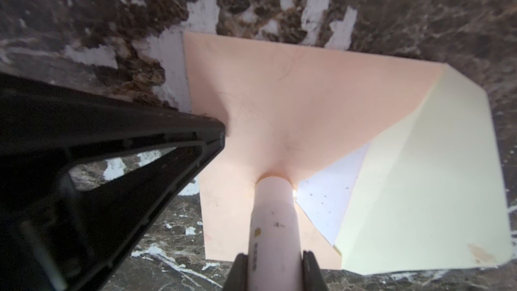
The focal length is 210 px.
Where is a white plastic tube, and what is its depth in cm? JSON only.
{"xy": [274, 288], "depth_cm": 7.5}
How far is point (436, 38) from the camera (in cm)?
8.6
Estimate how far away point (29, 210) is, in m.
0.049
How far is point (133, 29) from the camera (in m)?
0.091
